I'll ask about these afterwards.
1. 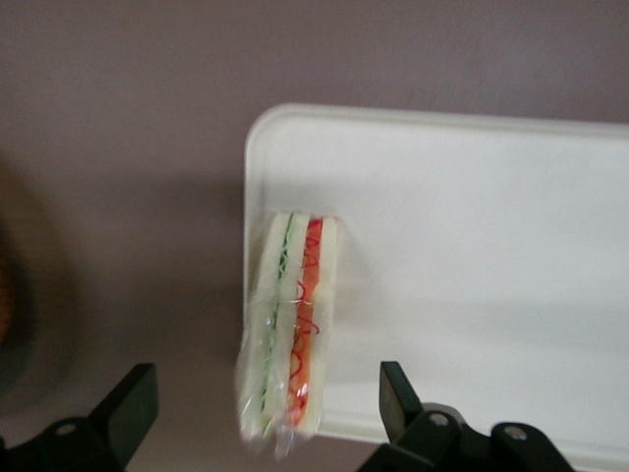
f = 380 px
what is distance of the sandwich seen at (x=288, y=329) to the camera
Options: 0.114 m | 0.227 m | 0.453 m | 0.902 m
0.227 m
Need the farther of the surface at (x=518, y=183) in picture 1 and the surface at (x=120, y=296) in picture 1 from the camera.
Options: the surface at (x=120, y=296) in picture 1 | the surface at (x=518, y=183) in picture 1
the surface at (x=120, y=296) in picture 1
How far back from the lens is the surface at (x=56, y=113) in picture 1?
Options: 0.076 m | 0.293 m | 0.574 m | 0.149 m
0.293 m
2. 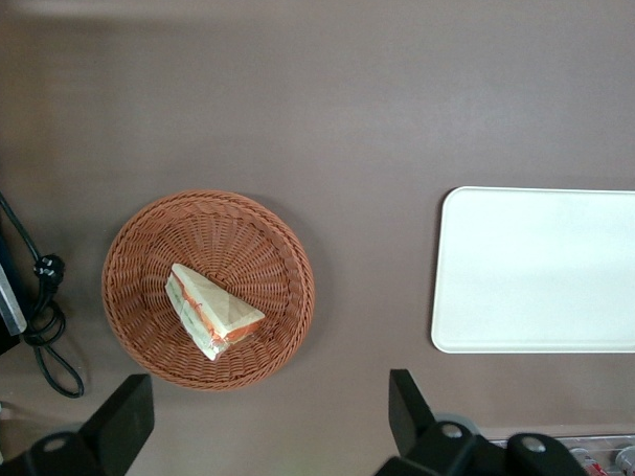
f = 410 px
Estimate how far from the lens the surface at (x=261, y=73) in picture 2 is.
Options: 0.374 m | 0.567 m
0.567 m
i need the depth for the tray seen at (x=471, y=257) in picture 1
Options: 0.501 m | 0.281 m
0.281 m
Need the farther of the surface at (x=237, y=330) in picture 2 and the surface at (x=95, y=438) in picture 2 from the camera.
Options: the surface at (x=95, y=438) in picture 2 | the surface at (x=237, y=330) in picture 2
the surface at (x=237, y=330) in picture 2
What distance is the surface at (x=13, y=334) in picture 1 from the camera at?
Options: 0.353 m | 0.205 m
0.353 m
